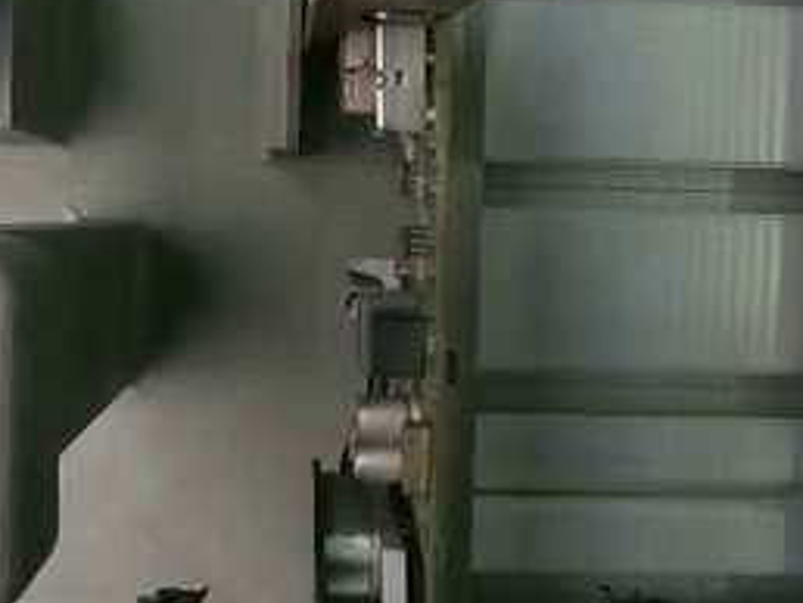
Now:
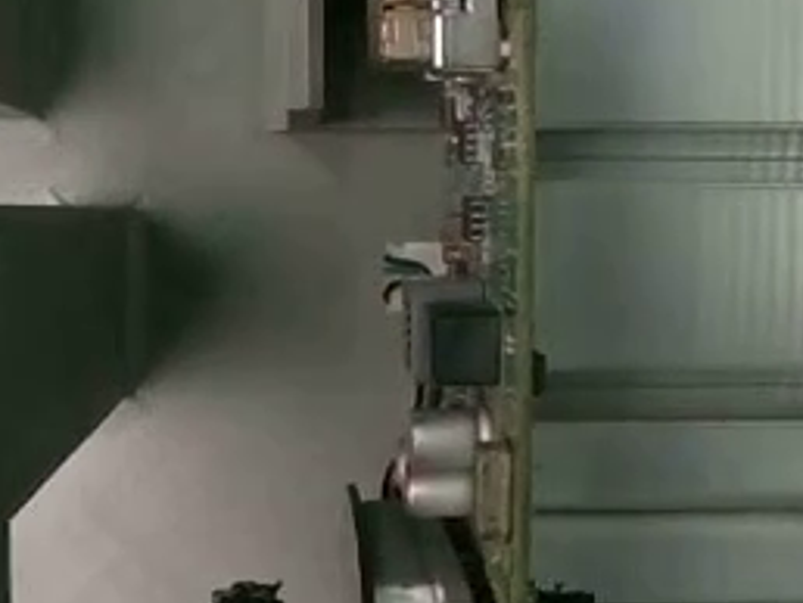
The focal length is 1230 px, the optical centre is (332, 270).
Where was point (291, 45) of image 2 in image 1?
[273, 94]
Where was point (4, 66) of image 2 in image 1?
[36, 105]
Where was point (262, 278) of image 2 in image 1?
[248, 284]
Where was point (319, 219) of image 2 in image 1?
[297, 235]
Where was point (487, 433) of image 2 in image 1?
[416, 414]
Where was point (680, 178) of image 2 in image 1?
[608, 207]
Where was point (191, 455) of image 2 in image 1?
[184, 434]
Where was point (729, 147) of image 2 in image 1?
[651, 181]
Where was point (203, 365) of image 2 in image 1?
[196, 357]
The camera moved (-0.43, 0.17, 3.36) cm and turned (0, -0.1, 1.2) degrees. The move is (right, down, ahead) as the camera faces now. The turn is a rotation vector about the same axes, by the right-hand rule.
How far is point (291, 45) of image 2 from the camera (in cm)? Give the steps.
Same point in image 1: (273, 94)
Lens distortion: small
Without the rotation = (273, 94) rotated by (0, 0.1, -1.2) degrees = (271, 95)
Parallax in y = 95 - 45 = 50 px
Pixels from centre = 95 - 270 = -175 px
Depth = (focal length × move down - pixels from centre × move ahead) / parallax = (1230 × 0.17 - (-175) × 3.36) / 50 = (209.1 - (-588)) / 50 = 797.1 / 50 = 15.9 cm
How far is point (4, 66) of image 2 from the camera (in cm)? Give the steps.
Same point in image 1: (36, 105)
Lens distortion: small
Without the rotation = (36, 105) rotated by (0, 0.1, -1.2) degrees = (35, 111)
Parallax in y = 111 - 66 = 45 px
Pixels from centre = 111 - 270 = -159 px
Depth = (focal length × move down - pixels from centre × move ahead) / parallax = (1230 × 0.17 - (-159) × 3.36) / 45 = (209.1 - (-534.24)) / 45 = 743.34 / 45 = 16.5 cm
